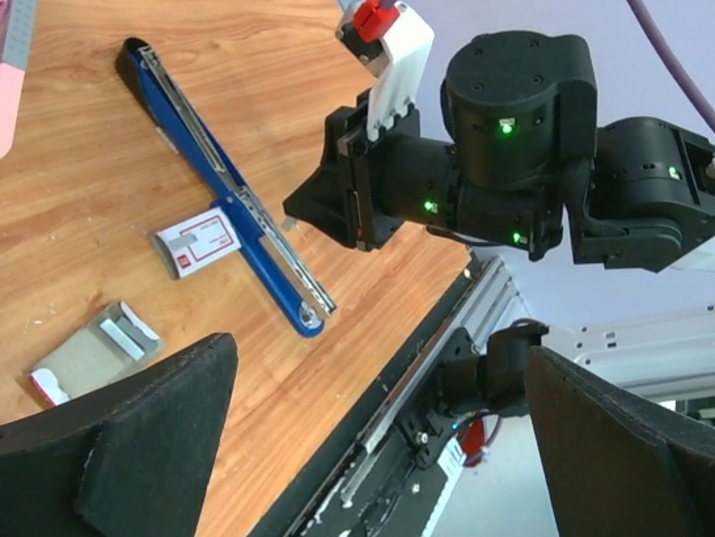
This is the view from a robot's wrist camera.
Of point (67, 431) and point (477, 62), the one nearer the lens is point (67, 431).
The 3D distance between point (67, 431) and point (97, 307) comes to 31.0 centimeters.
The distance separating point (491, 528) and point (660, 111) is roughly 56.9 centimeters.
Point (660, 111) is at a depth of 64.5 centimeters.
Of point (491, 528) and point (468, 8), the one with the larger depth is point (468, 8).
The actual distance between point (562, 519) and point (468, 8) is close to 74.8 centimeters.
